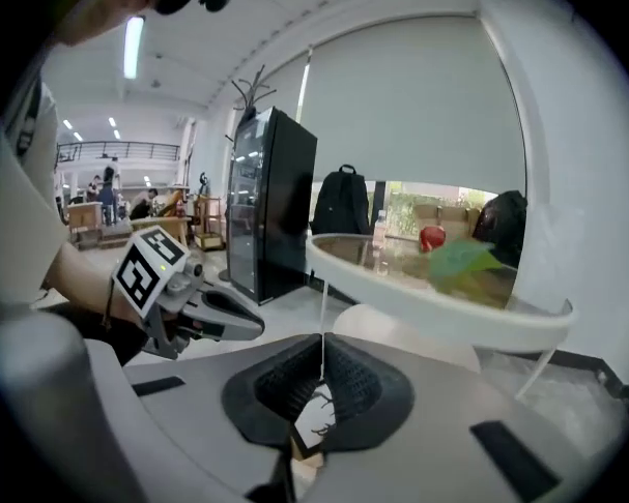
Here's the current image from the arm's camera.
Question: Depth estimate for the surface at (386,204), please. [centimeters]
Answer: 98.1 cm

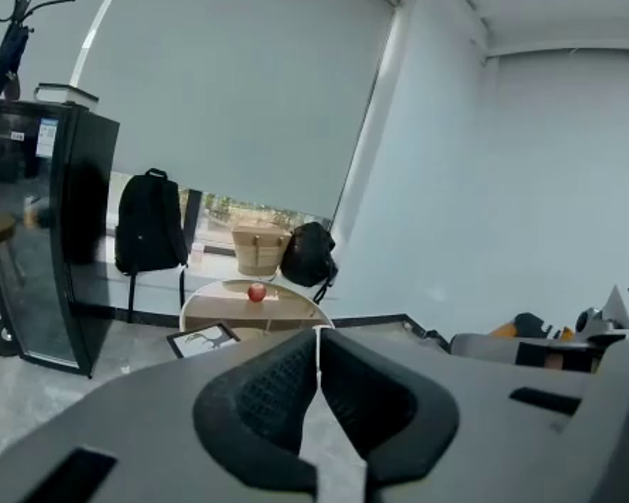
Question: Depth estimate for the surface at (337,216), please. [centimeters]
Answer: 150.4 cm

